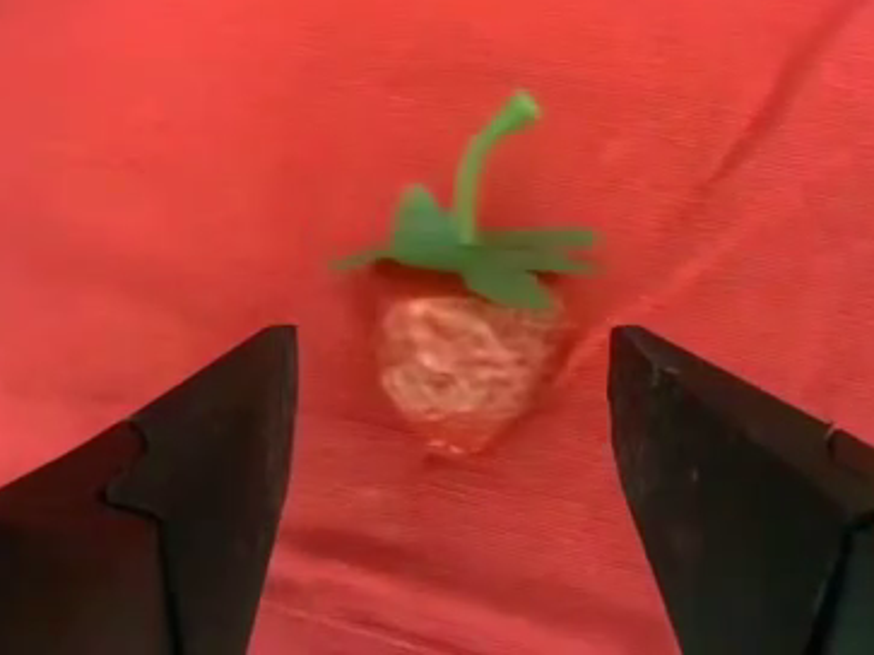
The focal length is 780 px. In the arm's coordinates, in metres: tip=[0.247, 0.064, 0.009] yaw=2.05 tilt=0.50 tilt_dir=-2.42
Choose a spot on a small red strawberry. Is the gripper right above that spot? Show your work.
Small red strawberry: at (453, 340)
Where the gripper would land: (456, 363)
Error right in the image ~ 0.000 m
Error up in the image ~ 0.004 m
Image right, in the arm's axes = (cos(yaw), sin(yaw)) = (cos(2.05), sin(2.05)) = (-0.461, 0.887)
Image up, in the arm's axes = (-sin(yaw), cos(yaw)) = (-0.887, -0.461)
Move = error right * image right + error up * image up = 0.000 * (-0.461, 0.887) + 0.004 * (-0.887, -0.461) = (-0.004, -0.002) m
New position = tip + move = (0.247, 0.064) + (-0.004, -0.002) = (0.243, 0.062) m
Distance to move = sqrt((-0.004)**2 + (-0.002)**2) = 0.004 m
Lined up (within 0.02 m)? 0.004 < 0.02, so yes
